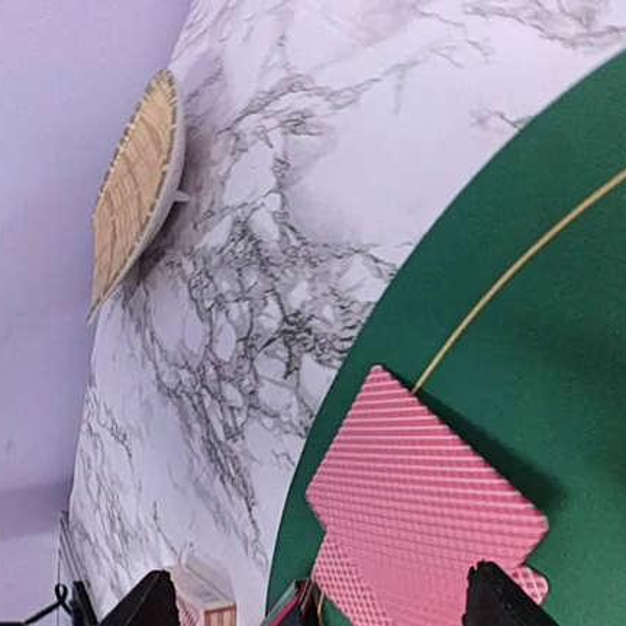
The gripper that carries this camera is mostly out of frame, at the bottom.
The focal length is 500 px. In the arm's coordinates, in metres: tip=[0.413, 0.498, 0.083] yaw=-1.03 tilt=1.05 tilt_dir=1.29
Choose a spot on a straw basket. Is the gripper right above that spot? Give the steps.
Straw basket: at (134, 181)
Where the gripper would land: (490, 548)
Gap right in the image ~ -0.314 m
Gap up in the image ~ 0.275 m
Image right, in the arm's axes = (cos(yaw), sin(yaw)) = (cos(-1.03), sin(-1.03)) = (0.515, -0.857)
Image up, in the arm's axes = (-sin(yaw), cos(yaw)) = (0.857, 0.515)
Move = gap right * image right + gap up * image up = -0.314 * (0.515, -0.857) + 0.275 * (0.857, 0.515) = (0.074, 0.411) m
Goal = tip + move = (0.413, 0.498) + (0.074, 0.411) = (0.487, 0.909) m
Distance to move = sqrt(0.074**2 + 0.411**2) = 0.418 m
Lined up (within 0.02 m)? 0.418 >= 0.02, so no
